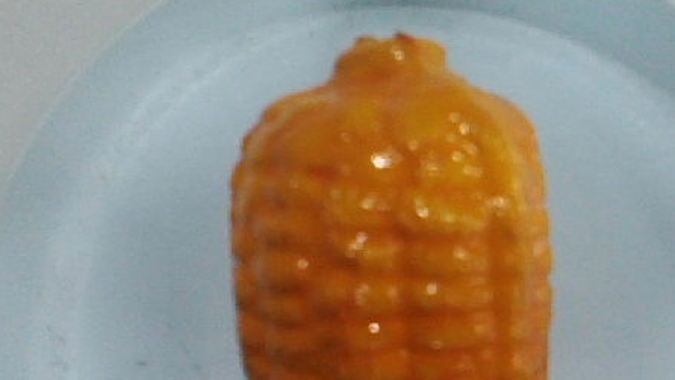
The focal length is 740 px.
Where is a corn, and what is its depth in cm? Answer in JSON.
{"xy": [392, 221], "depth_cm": 8.3}
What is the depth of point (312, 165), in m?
0.08
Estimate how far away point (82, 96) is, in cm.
17.3
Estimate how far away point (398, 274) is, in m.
0.08
